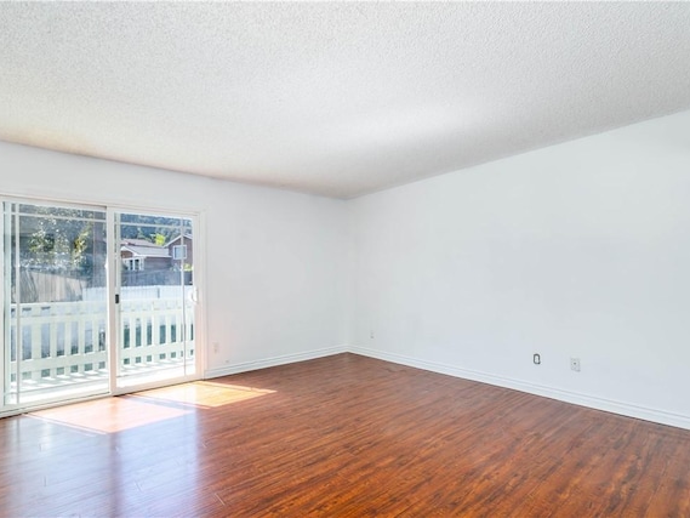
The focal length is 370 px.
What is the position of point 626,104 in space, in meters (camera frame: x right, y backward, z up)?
(2.10, -2.67, 1.15)

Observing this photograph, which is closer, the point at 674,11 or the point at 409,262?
the point at 674,11

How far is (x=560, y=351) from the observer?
3.50 meters

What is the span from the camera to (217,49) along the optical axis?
1980 mm

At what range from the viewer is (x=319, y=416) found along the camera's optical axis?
324 cm

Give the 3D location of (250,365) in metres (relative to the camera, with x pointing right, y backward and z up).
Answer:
(-1.23, -4.86, -1.39)

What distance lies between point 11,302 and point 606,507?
15.7 ft

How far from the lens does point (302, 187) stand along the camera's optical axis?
5.14 metres

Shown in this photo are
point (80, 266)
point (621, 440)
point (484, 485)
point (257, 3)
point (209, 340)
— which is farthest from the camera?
point (209, 340)

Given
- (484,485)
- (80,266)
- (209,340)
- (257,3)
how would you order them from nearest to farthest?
(257,3) < (484,485) < (80,266) < (209,340)

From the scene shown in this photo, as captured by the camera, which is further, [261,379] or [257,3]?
[261,379]

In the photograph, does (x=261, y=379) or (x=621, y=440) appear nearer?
(x=621, y=440)

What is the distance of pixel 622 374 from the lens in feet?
10.2

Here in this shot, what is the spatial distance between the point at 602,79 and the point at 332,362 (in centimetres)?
432

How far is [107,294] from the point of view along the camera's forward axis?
12.9 feet

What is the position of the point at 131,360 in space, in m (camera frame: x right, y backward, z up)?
(-2.32, -4.09, -1.11)

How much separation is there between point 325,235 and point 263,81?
3519mm

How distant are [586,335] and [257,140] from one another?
3493 mm

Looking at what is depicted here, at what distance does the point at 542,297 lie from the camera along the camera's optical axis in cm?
363

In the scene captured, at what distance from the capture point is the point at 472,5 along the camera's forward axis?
5.43 feet

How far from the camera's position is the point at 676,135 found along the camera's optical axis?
2839 millimetres

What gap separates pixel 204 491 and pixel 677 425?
137 inches

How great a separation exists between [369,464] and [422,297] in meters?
2.70
